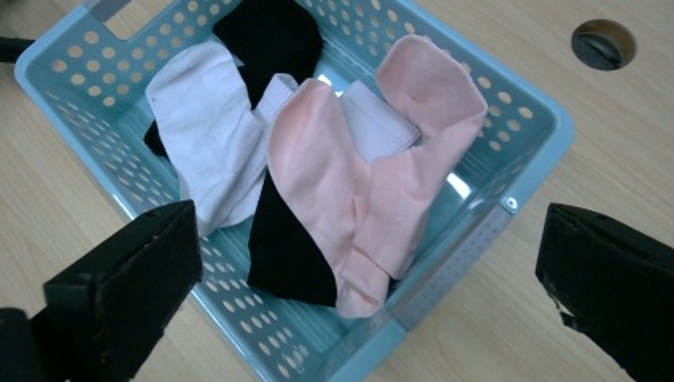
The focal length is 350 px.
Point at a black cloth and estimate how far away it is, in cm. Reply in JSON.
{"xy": [267, 34], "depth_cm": 30.1}
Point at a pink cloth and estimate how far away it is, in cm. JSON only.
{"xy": [358, 202], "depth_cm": 23.8}
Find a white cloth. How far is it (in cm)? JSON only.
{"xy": [213, 132], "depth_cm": 25.9}
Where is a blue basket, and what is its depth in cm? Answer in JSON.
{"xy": [85, 70], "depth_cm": 25.8}
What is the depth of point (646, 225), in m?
0.25
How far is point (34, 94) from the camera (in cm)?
22.2
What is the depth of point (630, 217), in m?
0.25
